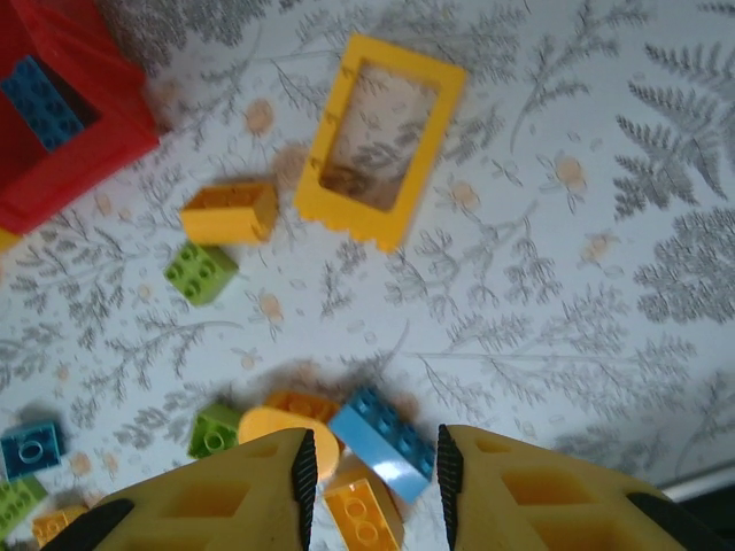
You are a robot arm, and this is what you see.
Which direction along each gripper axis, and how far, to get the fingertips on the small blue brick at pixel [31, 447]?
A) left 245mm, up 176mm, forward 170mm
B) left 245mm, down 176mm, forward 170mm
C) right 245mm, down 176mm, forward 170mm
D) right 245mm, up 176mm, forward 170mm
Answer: B
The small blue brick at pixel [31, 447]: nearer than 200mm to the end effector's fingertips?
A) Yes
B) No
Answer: B
